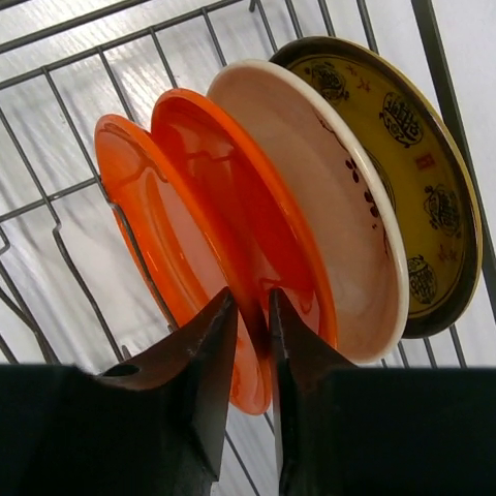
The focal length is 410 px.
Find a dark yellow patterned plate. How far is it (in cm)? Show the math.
Pixel: (408, 144)
Opposite edges: (332, 38), (463, 310)
Span in pixels = √((463 − 332)² + (310 − 38)²) = 302 px
True span ≈ 12.3 cm
Depth = focal length × true span / span in pixels = 410 × 12.3 / 302 = 16.7 cm
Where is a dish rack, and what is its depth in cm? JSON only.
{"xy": [55, 304], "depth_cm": 25.6}
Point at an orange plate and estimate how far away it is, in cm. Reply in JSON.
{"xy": [192, 253], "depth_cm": 18.5}
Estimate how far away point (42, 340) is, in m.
0.259
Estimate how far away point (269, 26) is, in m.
0.245
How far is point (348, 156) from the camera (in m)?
0.136
